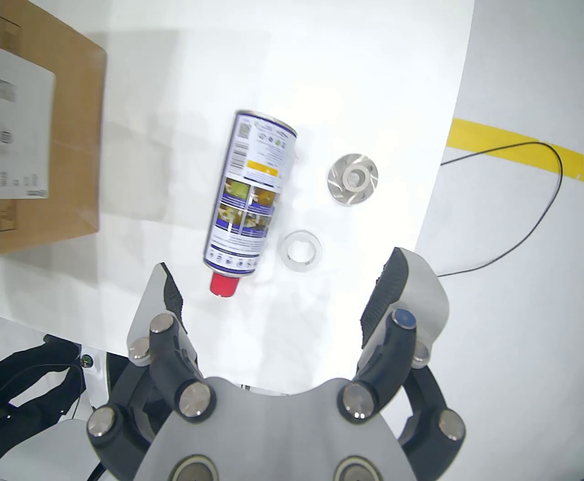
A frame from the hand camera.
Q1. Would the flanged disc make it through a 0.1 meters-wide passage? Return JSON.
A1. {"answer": true}

